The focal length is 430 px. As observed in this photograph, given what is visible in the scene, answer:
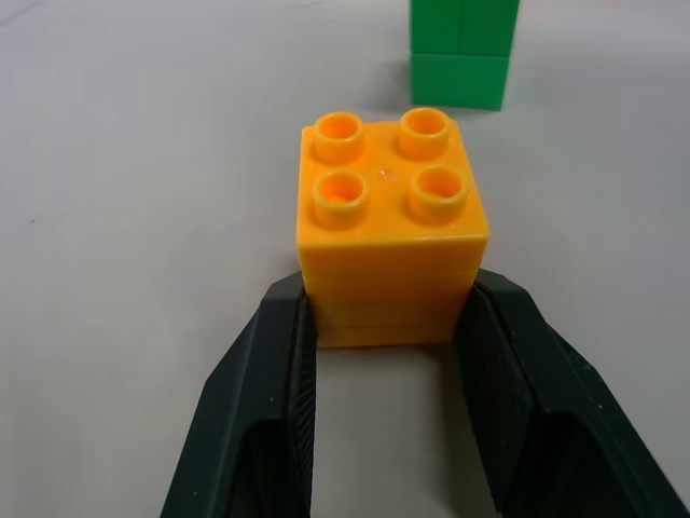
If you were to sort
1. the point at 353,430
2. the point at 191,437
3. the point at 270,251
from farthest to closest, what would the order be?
the point at 270,251, the point at 353,430, the point at 191,437

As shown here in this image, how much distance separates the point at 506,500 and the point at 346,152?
68mm

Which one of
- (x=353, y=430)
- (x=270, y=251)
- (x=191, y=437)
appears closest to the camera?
(x=191, y=437)

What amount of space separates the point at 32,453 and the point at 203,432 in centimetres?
5.9

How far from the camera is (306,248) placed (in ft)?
0.243

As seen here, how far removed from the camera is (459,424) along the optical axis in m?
0.083

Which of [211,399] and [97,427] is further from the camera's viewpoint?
[97,427]

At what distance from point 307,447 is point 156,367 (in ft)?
0.143

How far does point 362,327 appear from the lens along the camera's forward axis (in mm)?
95

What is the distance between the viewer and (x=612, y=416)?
0.196ft

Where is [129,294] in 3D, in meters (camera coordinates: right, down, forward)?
(-0.058, 0.009, 0.115)

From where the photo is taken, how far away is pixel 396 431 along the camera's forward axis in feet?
0.276

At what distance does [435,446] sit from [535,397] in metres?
0.028

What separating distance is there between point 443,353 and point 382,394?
15 millimetres

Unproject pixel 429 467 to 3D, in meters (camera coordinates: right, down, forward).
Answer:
(0.016, 0.039, 0.080)

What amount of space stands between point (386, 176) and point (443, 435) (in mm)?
52

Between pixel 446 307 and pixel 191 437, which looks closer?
pixel 191 437

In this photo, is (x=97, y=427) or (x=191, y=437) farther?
(x=97, y=427)

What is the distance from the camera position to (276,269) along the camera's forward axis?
110 millimetres

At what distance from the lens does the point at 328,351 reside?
93 millimetres

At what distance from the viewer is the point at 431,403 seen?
8.6 cm

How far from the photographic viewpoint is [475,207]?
0.251ft

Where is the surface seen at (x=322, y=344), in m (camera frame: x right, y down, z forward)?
(-0.005, 0.018, 0.092)
